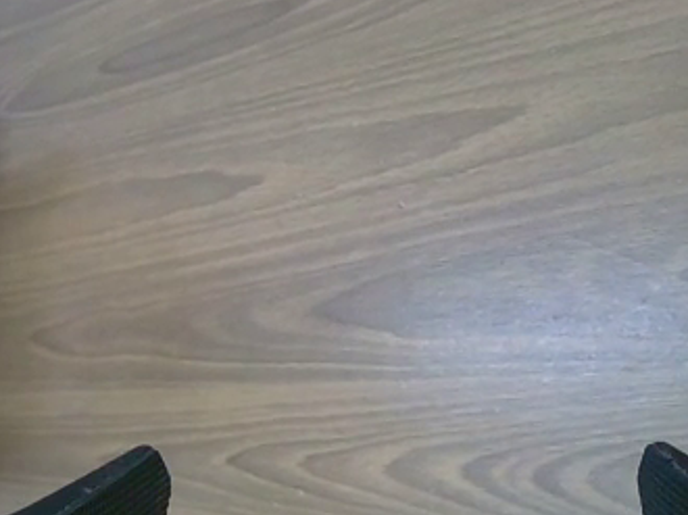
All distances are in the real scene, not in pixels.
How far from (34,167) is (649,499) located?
456 mm

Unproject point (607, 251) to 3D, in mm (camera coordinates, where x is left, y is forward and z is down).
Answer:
(-91, 277, -2)

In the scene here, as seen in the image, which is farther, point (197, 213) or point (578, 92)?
point (197, 213)

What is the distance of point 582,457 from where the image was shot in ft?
0.883

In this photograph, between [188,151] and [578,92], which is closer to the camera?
[578,92]

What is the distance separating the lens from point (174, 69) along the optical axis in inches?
17.44

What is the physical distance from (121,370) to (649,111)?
29.2 centimetres

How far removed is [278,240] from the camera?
0.377 m

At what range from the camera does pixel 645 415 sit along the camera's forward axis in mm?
258

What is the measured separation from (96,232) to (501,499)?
0.281 metres

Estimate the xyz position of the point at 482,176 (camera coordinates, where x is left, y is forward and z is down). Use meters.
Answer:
(-0.053, 0.314, -0.030)

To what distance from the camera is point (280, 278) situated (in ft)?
1.223

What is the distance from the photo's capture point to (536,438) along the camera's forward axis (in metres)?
0.281

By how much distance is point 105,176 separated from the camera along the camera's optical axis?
18.42 inches

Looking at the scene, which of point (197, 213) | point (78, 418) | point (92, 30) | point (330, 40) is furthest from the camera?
point (92, 30)

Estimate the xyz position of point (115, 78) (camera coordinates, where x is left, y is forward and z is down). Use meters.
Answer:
(0.123, 0.474, -0.096)

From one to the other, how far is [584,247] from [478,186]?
0.051 metres

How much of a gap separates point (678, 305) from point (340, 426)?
0.484ft

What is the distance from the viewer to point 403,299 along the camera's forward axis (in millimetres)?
328

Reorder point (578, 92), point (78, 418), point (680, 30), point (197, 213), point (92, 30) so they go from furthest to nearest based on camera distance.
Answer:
point (92, 30) → point (78, 418) → point (197, 213) → point (578, 92) → point (680, 30)

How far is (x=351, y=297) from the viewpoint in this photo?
0.345 metres

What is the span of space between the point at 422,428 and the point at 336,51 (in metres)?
0.169
